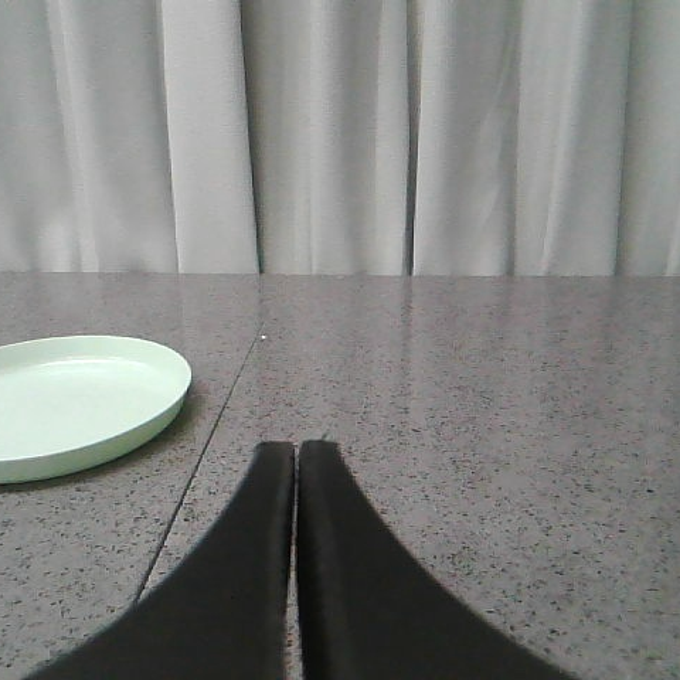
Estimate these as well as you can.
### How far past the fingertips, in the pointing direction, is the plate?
30.8 centimeters

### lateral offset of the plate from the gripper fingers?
left: 16.2 centimeters

